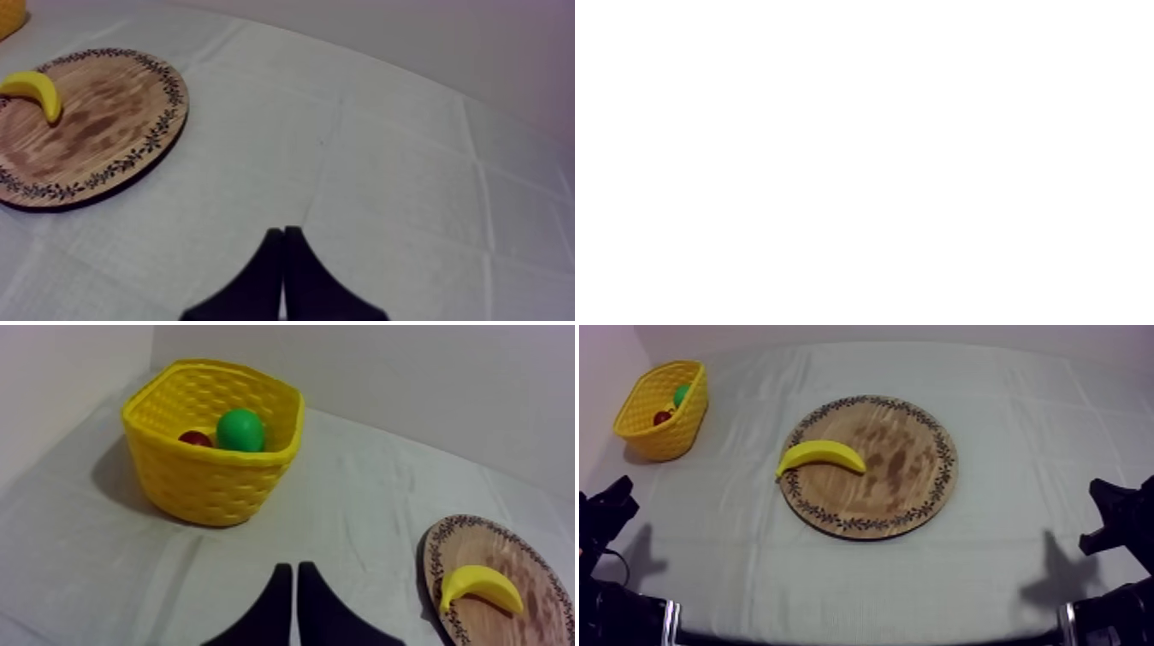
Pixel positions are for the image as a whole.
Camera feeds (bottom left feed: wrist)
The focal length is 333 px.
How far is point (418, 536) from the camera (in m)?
0.418
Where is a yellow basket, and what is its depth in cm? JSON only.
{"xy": [205, 487], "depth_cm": 29.0}
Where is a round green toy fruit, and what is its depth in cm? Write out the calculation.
Location: (240, 428)
Opposite edges: (217, 430), (263, 430)
Apparent size = 263 - 217 = 46 px
Physical size ≈ 6.0 cm
Depth = focal length × physical size / apparent size = 333 × 6.0 / 46 = 43.4 cm
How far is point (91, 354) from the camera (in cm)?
41.1
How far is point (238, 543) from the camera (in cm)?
33.6
